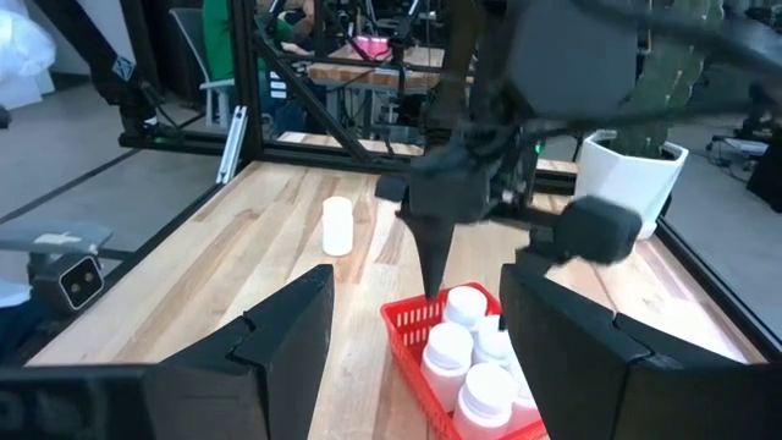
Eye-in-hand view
Does the cap at <449, 344> have a width larger than 3.2 inches? Answer: No
I want to know how far the pill bottle at <466, 304> is from the camera. Spell it out. Answer: Fourteen inches
